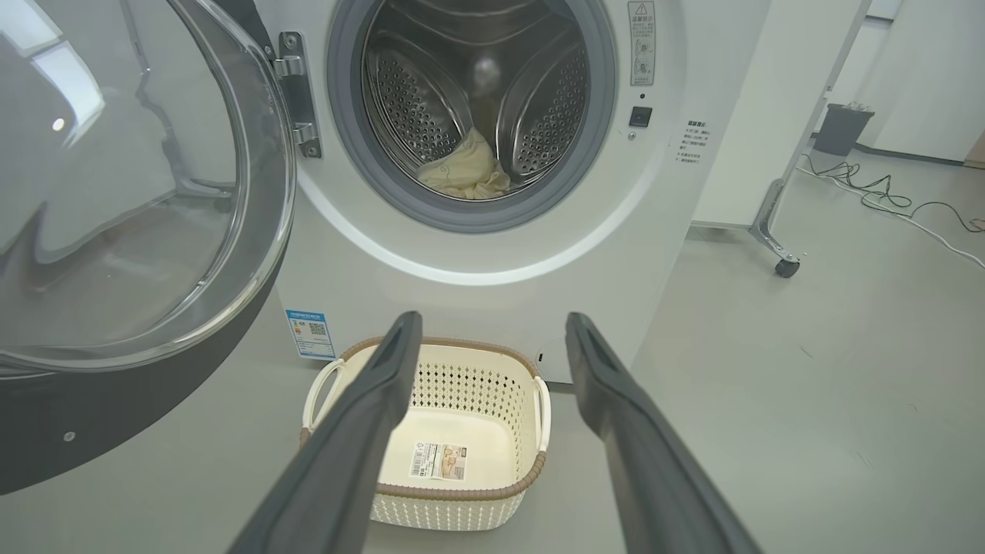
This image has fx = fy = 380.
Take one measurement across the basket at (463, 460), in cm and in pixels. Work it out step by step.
Physical size ≈ 23.6 cm
Opposite edges: (447, 529), (491, 346)
Size in pixels = √((491 - 447)² + (529 - 346)²) = 188 px
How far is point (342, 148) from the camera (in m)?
0.472
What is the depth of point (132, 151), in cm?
25.3
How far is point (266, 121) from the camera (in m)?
0.322
